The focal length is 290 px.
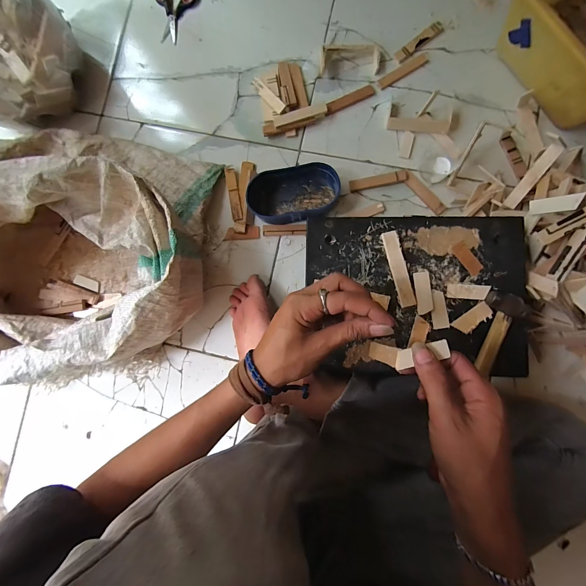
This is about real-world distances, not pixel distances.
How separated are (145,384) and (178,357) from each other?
7.8cm

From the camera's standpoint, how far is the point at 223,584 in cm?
10.8

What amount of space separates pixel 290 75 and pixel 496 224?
1.437 ft

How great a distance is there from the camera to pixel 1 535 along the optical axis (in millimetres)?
207

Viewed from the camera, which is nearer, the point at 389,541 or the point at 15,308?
the point at 389,541

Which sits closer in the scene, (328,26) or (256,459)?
(256,459)

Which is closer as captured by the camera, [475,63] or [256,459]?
[256,459]

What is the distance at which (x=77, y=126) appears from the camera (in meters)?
0.56

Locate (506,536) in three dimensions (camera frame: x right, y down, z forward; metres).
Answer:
(0.160, 0.182, 0.217)

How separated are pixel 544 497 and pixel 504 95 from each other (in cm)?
62.2

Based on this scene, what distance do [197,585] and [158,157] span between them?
58.6cm

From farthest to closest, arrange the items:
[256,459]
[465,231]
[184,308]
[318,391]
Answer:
[184,308], [318,391], [465,231], [256,459]

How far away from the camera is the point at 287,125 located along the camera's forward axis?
0.52 meters

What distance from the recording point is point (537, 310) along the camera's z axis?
438 millimetres

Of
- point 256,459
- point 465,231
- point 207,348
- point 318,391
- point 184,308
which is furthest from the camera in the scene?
point 207,348

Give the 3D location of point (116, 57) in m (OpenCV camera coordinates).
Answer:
(-0.345, -0.461, 0.566)

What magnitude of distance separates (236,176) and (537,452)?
0.62 metres

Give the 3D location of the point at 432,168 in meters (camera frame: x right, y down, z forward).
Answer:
(0.244, -0.218, 0.503)

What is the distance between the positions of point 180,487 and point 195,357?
369 mm

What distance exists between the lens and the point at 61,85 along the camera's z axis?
504 millimetres

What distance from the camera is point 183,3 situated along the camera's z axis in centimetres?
55.4

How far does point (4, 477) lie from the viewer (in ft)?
1.80

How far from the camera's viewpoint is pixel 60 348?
1.426ft
